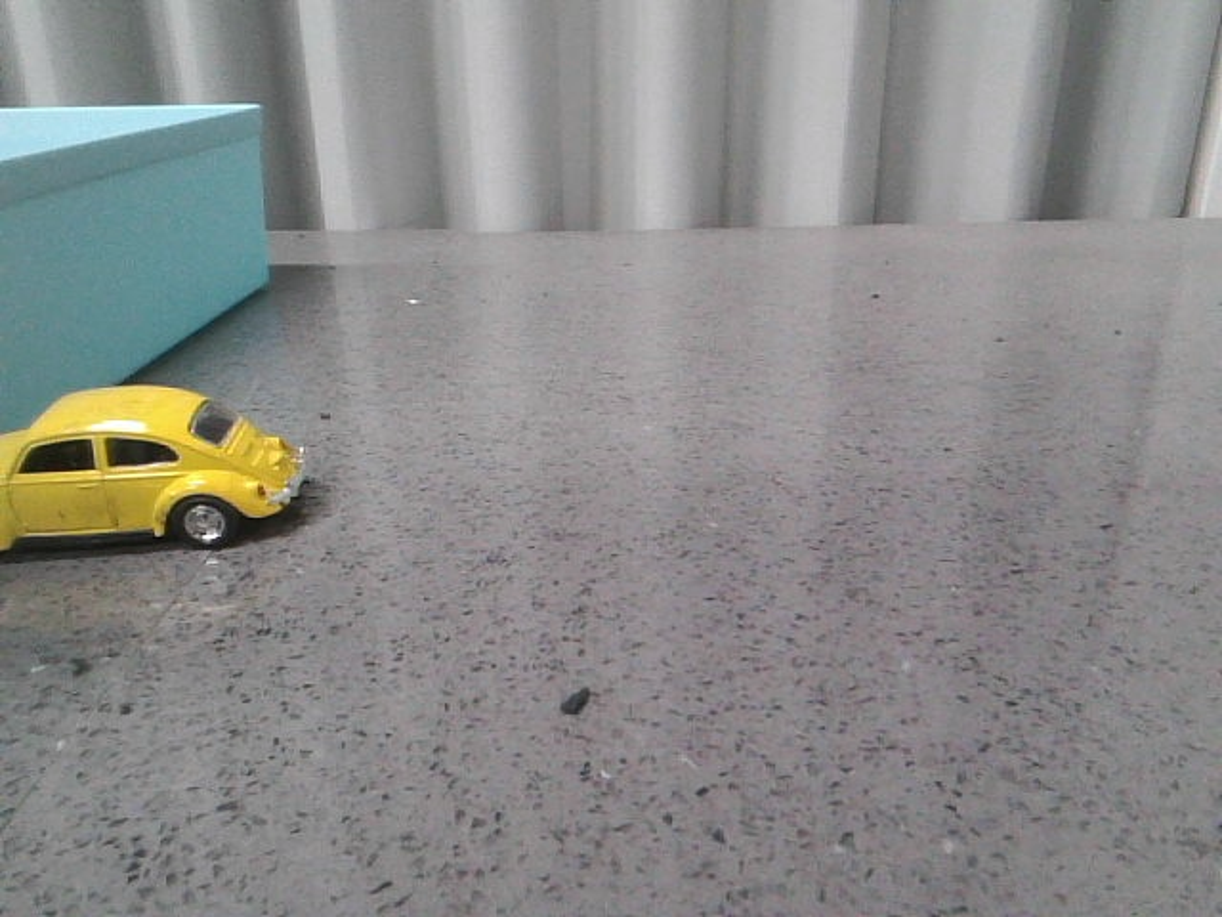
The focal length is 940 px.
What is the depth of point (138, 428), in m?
0.268
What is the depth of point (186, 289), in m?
0.458
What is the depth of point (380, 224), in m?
0.734
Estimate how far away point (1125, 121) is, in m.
0.709
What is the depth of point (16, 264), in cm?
32.8
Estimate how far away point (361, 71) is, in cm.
69.6
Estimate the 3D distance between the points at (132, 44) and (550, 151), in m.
0.346
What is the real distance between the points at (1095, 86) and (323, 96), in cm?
59.6
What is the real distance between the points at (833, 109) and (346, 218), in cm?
37.5
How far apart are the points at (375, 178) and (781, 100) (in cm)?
31.8
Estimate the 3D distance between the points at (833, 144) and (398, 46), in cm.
34.0
